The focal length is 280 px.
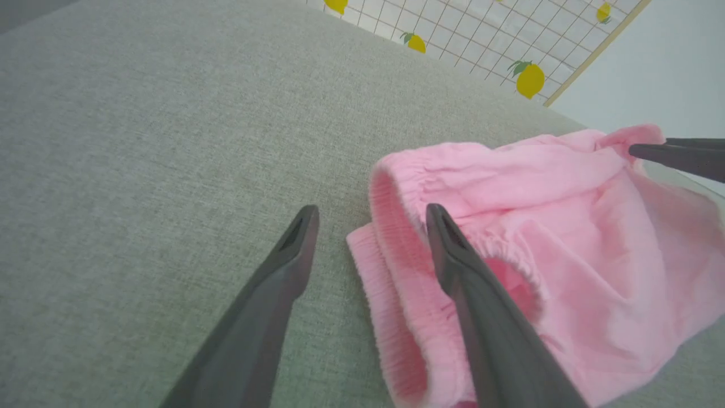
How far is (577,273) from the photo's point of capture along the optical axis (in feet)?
0.422

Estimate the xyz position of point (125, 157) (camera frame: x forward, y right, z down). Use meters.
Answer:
(0.137, -0.119, -0.018)

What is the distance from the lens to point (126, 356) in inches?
3.77

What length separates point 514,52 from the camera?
0.723 m

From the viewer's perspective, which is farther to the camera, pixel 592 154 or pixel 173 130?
pixel 592 154

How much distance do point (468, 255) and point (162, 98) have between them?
18.9 cm

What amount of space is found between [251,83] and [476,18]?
2.337 feet

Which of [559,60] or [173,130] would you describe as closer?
[173,130]

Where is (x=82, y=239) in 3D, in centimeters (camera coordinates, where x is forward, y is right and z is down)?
(11.1, -11.7, 2.0)

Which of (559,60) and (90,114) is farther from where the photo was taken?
(559,60)

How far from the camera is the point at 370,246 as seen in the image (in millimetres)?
135

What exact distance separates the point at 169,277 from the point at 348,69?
0.647 ft

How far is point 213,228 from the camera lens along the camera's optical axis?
0.424 ft

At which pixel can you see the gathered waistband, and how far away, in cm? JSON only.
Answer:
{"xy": [397, 272], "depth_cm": 12.1}

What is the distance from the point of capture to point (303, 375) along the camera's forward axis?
0.109 m

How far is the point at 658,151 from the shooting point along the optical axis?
0.203 m

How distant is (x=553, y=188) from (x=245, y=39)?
24.9cm

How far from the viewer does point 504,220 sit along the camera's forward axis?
13.6cm
